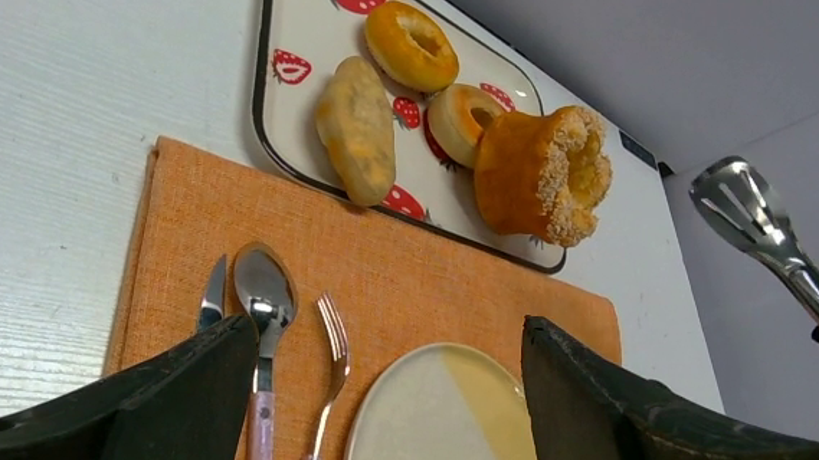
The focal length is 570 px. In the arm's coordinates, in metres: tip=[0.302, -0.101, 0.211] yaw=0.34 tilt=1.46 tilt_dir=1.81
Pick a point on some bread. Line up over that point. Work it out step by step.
Bread: at (351, 111)
Going straight down, the gripper lands at: (134, 448)
Offset right in the image ≈ 0.076 m
Offset up in the image ≈ 0.240 m
Image right, in the arm's axes = (cos(yaw), sin(yaw)) = (cos(0.34), sin(0.34)) = (0.943, 0.333)
Image up, in the arm's axes = (-sin(yaw), cos(yaw)) = (-0.333, 0.943)
Move = offset right · image right + offset up · image up = 0.076 · (0.943, 0.333) + 0.240 · (-0.333, 0.943) = (-0.008, 0.252) m
New position = tip + move = (0.302, -0.101) + (-0.008, 0.252) = (0.294, 0.151) m
Length of the move = √((-0.008)² + 0.252²) = 0.252 m
Lined up before the move (within 0.02 m)? 0.252 ≥ 0.02, so no
